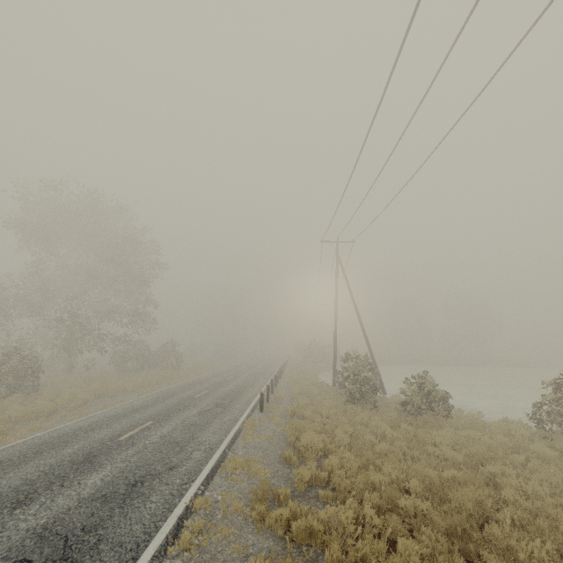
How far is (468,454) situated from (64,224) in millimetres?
32220

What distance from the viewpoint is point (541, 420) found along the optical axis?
11297mm

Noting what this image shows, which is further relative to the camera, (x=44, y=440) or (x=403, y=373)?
(x=403, y=373)

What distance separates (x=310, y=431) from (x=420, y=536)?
4683 millimetres

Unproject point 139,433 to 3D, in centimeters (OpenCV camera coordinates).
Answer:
(-528, 564, 1047)

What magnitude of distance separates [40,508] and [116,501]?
1.40 m

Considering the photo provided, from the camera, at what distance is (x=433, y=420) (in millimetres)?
13039

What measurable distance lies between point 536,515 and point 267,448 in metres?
7.10

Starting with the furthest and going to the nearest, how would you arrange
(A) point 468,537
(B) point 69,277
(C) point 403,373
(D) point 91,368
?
(C) point 403,373 > (D) point 91,368 > (B) point 69,277 > (A) point 468,537

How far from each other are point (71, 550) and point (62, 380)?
23.4m

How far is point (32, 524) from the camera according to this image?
17.4ft

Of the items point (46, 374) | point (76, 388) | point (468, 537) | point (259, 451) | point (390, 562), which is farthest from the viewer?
point (46, 374)

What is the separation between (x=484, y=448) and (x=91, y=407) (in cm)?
1821

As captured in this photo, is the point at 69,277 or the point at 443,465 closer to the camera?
the point at 443,465

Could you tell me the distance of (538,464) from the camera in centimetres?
890

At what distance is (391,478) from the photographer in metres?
7.30

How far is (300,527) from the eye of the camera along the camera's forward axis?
17.2ft

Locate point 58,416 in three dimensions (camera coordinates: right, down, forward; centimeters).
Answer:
(-1068, 646, 1348)

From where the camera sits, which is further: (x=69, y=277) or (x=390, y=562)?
(x=69, y=277)

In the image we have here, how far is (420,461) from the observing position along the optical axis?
28.0 feet
